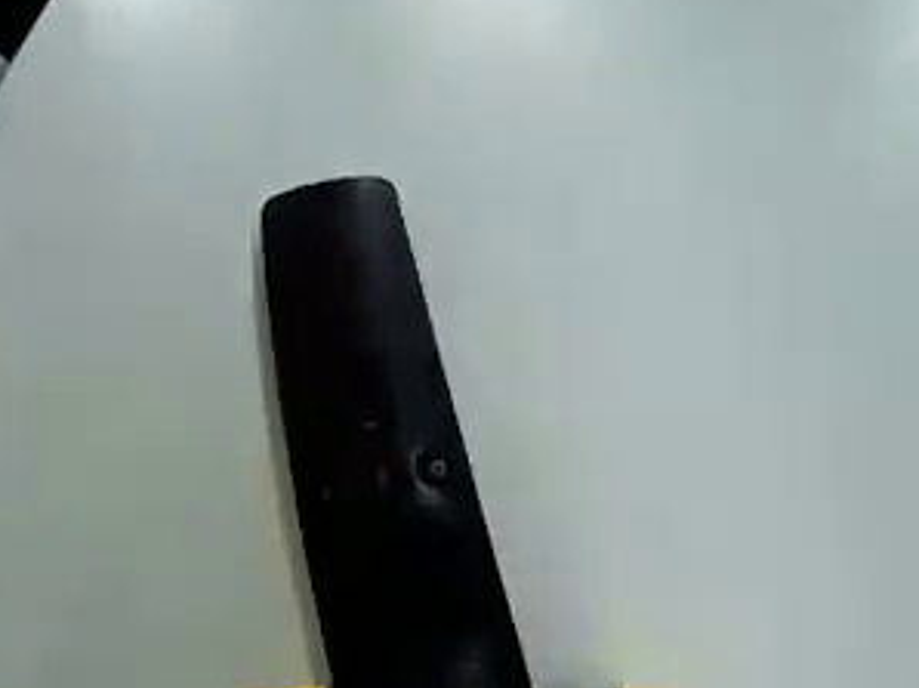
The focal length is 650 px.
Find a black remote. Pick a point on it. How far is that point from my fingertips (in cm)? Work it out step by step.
Where the fingertips would meet: at (529, 667), depth: about 12.8 cm
Black remote: at (430, 677), depth: about 11.7 cm
Ahead = object depth - fingertip depth = 11.7 - 12.8 = -1.1 cm
Right of the fingertips: about -2.0 cm
Down from the fingertips: about -0.2 cm
Distance = sqrt(ahead^2 + right^2 + down^2) = sqrt((-1.1)^2 + (-2.0)^2 + (-0.2)^2) = 2.3 cm
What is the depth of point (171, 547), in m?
0.137
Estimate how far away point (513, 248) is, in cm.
17.1
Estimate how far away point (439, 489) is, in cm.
13.3
